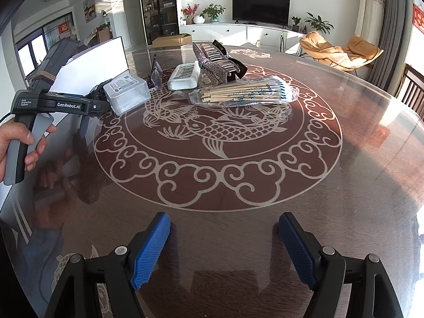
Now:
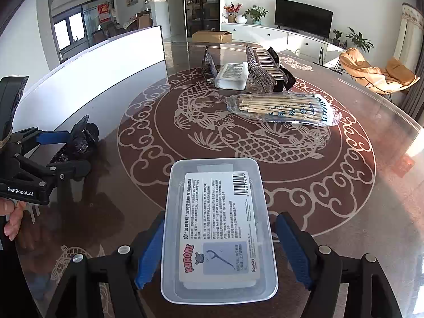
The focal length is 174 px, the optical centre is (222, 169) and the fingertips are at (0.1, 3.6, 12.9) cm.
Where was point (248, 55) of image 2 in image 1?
[197, 53]
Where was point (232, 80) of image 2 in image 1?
[184, 80]
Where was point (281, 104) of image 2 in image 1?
[240, 90]
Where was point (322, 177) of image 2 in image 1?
[288, 146]
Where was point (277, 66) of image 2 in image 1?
[225, 57]
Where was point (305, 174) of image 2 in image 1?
[271, 147]
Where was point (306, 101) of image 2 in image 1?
[263, 83]
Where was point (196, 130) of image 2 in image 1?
[165, 126]
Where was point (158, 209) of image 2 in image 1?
[141, 200]
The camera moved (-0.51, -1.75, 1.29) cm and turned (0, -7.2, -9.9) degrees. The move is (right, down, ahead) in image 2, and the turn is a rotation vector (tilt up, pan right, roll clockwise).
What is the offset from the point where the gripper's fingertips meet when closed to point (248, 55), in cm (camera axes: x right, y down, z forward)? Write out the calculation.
In image 1: (197, 53)
Lens distortion: too large to triangulate
Depth by eye ≈ 20.6 cm
Right of the camera ≈ 3.8 cm
Down from the camera ≈ -16.1 cm
From the fingertips = (right, down, depth) - fingertips = (3.8, -16.1, 20.6) - (0.1, 3.6, 12.9) = (3.7, -19.7, 7.7) cm
Would closing now pinch that exact spot? no
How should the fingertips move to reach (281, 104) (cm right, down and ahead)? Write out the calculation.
In image 1: (240, 90)
Lens distortion: small
Corrected for the turn = (240, 90) rotated by (0, 7.2, 9.9) degrees = (276, 94)
Disparity in y = 94 - 104 = -10 px
Pixels from centre = 94 - 169 = -75 px
Depth = (focal length * move down - pixels from centre * move ahead) / disparity = (174 * (-1.75) - (-75) * 1.29) / (-10) = (-304.5 - (-96.75)) / (-10) = -207.75 / (-10) = 20.8 cm
Right of the camera ≈ 7.8 cm
Down from the camera ≈ -8.5 cm
From the fingertips = (right, down, depth) - fingertips = (7.8, -8.5, 20.8) - (0.1, 3.6, 12.9) = (7.7, -12.1, 7.9) cm
Would closing now pinch that exact spot? no
